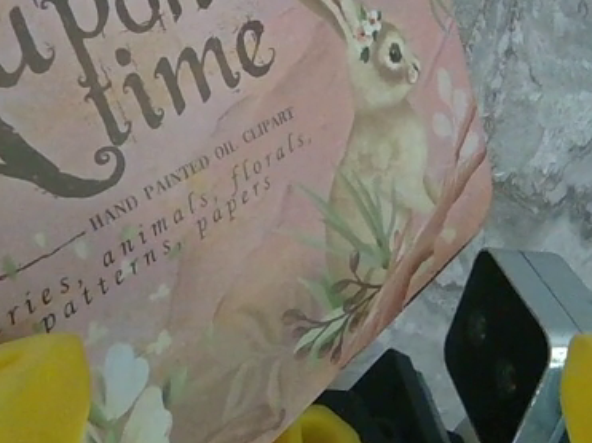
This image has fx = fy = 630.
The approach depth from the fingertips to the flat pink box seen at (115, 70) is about 2.6 cm.
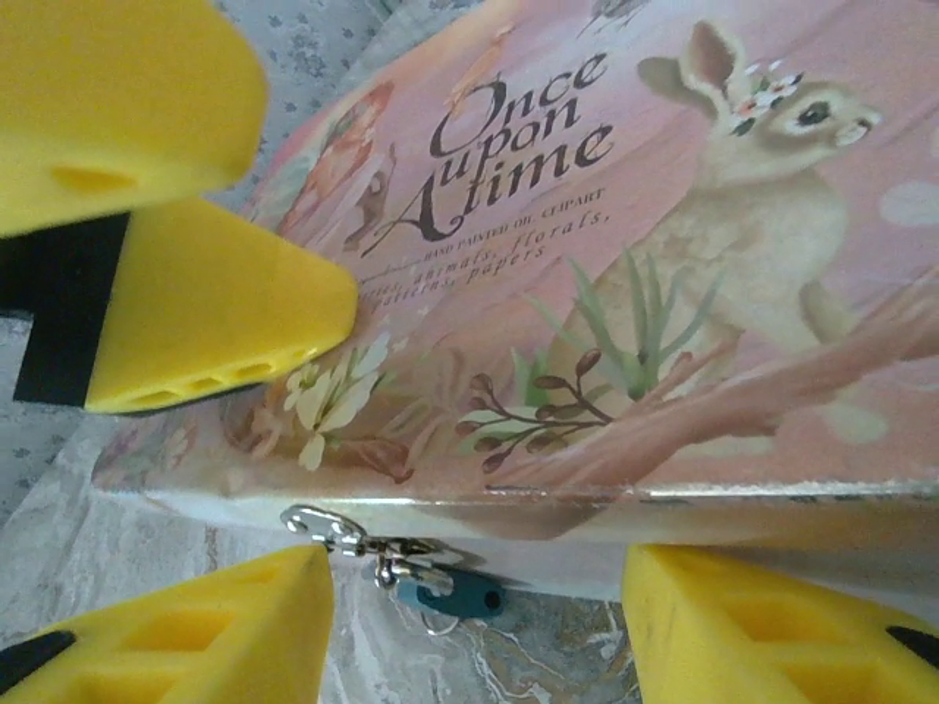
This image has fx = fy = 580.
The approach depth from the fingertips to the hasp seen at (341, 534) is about 2.0 cm.
